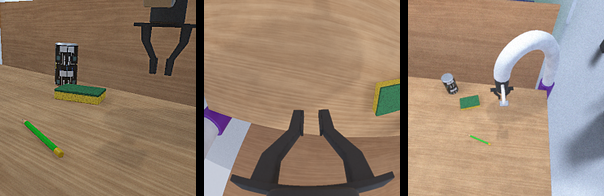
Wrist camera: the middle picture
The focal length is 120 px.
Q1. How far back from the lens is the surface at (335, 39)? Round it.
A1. 17 centimeters

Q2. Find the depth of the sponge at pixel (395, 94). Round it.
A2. 19 centimeters

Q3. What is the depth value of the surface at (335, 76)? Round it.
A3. 20 centimeters

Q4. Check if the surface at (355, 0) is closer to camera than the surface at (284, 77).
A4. yes

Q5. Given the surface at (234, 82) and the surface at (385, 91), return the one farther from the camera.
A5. the surface at (234, 82)

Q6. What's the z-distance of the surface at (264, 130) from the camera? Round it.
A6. 70 centimeters

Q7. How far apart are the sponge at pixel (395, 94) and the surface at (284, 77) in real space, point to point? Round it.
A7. 21 centimeters

